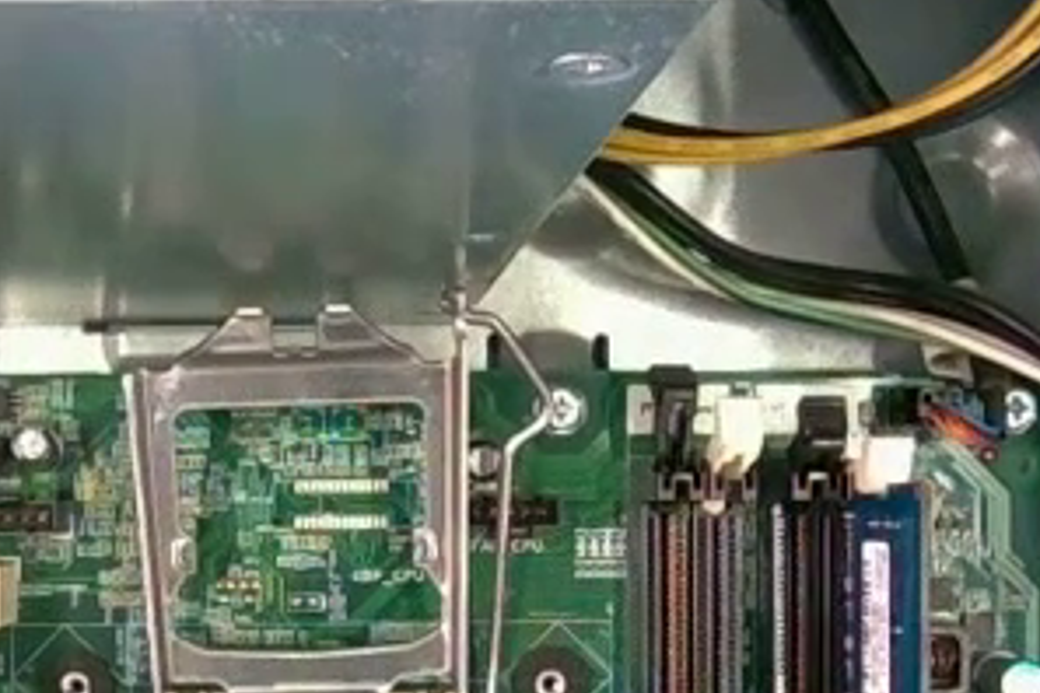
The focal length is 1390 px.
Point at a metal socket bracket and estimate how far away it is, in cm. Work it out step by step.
Position in the image: (411, 684)
Opposite edges: (140, 530), (465, 516)
Apparent size = sqrt((465 - 140)^2 + (530 - 516)^2) = 325 px
Real size: about 4.9 cm
Depth = focal length * real size / apparent size = 1390 * 4.9 / 325 = 21.0 cm
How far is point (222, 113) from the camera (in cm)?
10.3
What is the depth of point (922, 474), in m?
0.221
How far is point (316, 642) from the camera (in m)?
0.222
